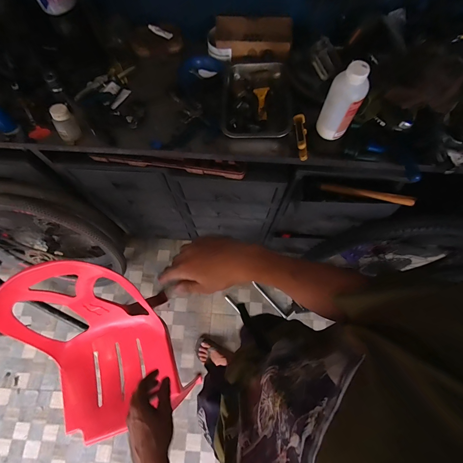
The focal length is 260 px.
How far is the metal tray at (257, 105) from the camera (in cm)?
73.3
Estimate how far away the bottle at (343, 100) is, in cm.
59.0
